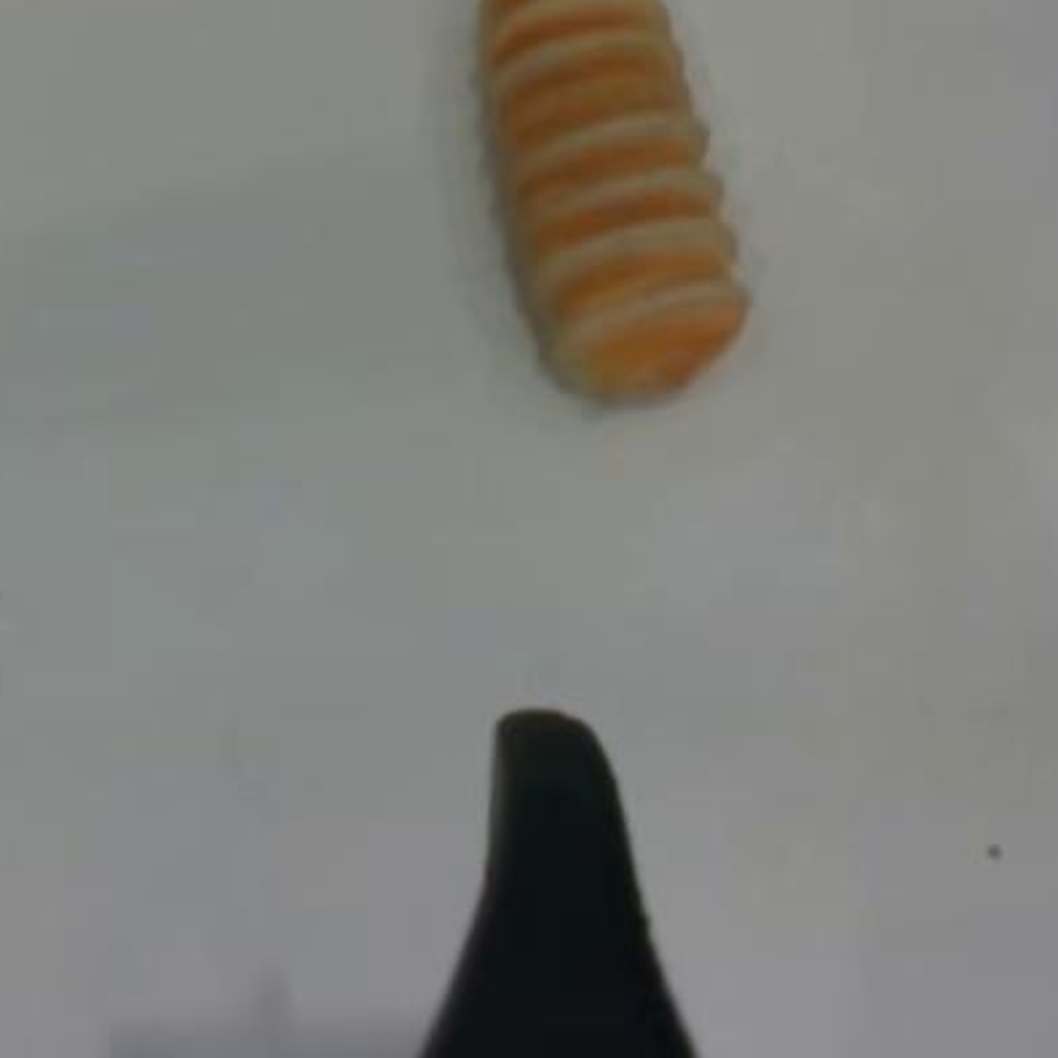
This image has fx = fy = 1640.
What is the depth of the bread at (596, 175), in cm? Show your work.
True size ≈ 6.2 cm
Endpoints: (504, 199), (704, 149)
Size in pixels = √((704 − 504)² + (199 − 149)²) = 206 px
Depth = focal length × true size ÷ size in pixels = 1640 × 6.2 ÷ 206 = 49.4 cm
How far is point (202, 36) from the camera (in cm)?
56.3
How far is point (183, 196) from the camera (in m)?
0.54
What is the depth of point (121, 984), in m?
0.46
